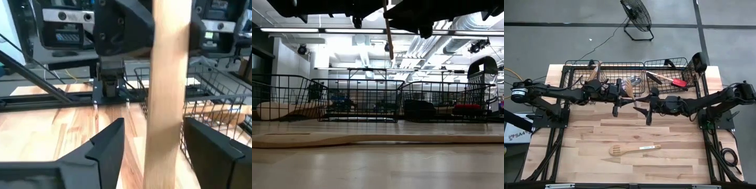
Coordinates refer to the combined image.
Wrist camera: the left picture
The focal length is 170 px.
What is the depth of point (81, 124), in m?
0.483
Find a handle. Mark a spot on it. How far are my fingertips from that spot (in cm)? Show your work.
Where the fingertips would meet: pixel (156, 123), depth ≈ 10.9 cm
Handle: pixel (167, 100), depth ≈ 9.8 cm
Forward = object depth - fingertip depth = 9.8 - 10.9 = -1.1 cm
Right of the fingertips ≈ 0.5 cm
Down from the fingertips ≈ -1.5 cm
Straight-line distance = √(forward² + right² + down²) = √((-1.1)² + 0.5² + (-1.5)²) = 1.9 cm
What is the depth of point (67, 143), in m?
0.418
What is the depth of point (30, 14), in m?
3.110
